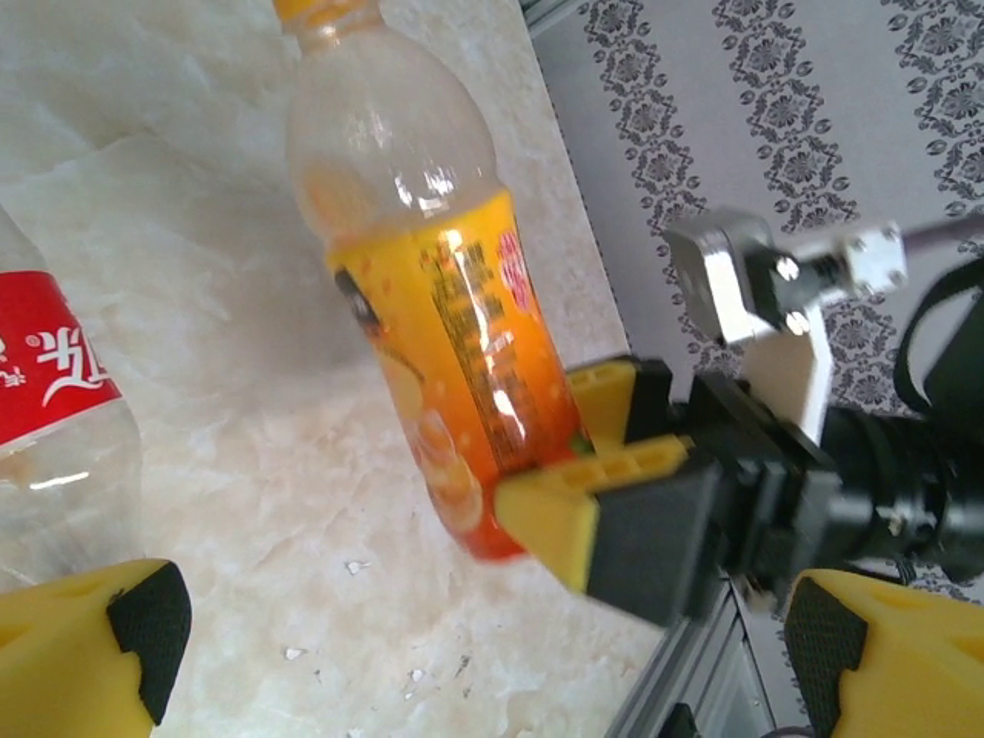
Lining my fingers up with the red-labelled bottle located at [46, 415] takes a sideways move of 5 in left.
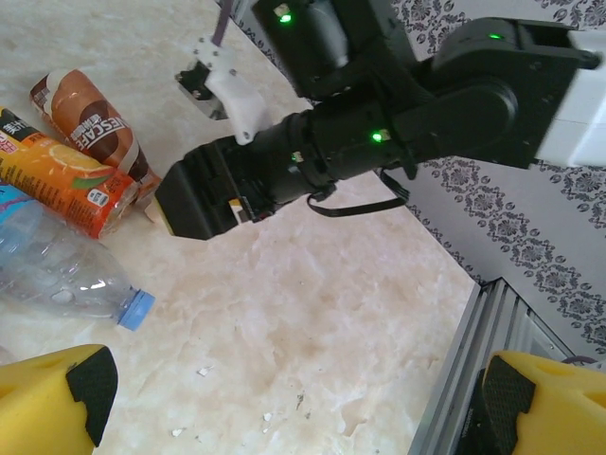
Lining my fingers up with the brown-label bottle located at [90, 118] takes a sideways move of 8 in left.
